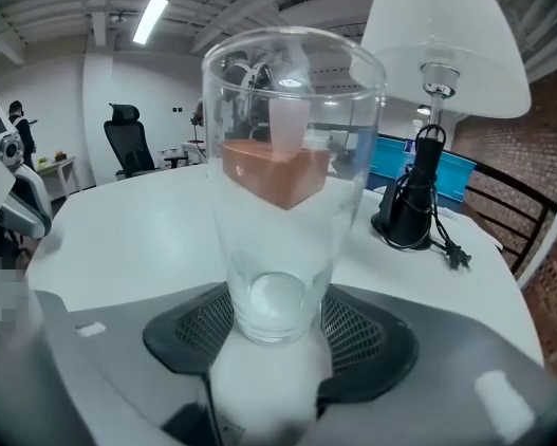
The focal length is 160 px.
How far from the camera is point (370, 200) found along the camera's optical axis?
297 mm

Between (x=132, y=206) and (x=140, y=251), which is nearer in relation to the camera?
(x=140, y=251)

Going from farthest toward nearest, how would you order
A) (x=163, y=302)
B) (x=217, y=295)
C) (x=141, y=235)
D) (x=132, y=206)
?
(x=132, y=206), (x=141, y=235), (x=217, y=295), (x=163, y=302)

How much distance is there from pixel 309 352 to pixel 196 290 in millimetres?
78

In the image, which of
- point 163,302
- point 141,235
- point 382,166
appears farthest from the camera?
point 382,166

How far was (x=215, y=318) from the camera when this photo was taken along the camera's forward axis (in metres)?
0.088

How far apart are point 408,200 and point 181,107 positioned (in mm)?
4169

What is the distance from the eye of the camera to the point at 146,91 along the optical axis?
1987mm

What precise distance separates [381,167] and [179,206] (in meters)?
0.677

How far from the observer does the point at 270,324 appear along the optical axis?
0.304ft

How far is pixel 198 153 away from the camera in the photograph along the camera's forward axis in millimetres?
1143

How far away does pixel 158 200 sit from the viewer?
0.784ft

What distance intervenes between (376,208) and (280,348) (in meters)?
0.270

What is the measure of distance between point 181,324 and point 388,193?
23.8 centimetres

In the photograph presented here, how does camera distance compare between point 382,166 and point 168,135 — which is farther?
point 168,135

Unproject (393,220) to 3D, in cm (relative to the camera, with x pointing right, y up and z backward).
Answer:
(14.7, 0.1, -17.9)

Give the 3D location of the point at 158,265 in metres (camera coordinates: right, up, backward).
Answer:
(-0.111, -0.042, -0.127)

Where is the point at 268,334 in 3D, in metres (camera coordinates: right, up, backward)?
(-0.006, -0.075, -0.098)

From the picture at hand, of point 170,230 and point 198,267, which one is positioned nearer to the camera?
point 198,267

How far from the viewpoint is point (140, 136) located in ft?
3.421

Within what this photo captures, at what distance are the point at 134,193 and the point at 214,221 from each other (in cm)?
22.3

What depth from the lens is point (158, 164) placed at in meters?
2.737

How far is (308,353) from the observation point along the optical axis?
0.273 ft
